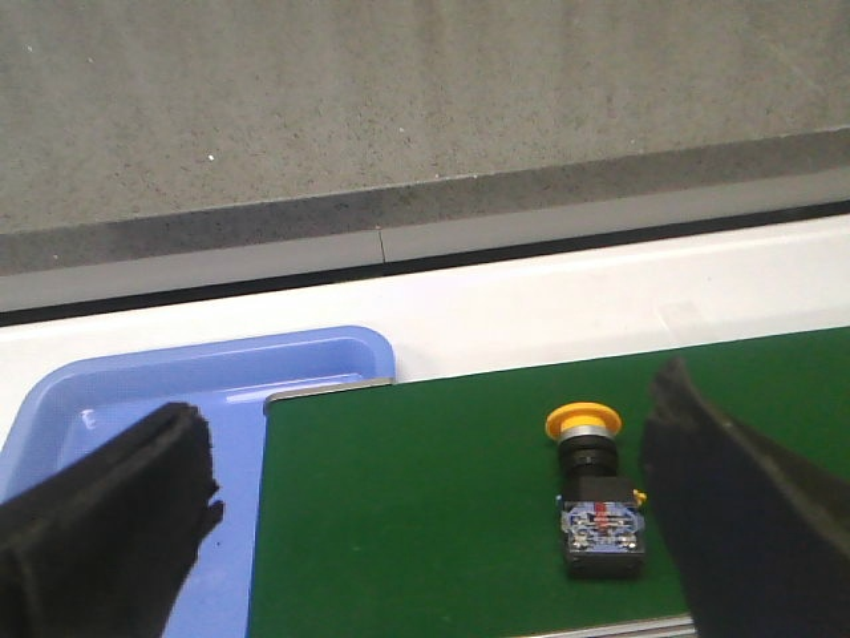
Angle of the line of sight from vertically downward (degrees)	43 deg
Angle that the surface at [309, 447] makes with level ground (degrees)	1 deg
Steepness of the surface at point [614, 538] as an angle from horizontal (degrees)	10 deg
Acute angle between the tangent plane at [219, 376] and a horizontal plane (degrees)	77 deg
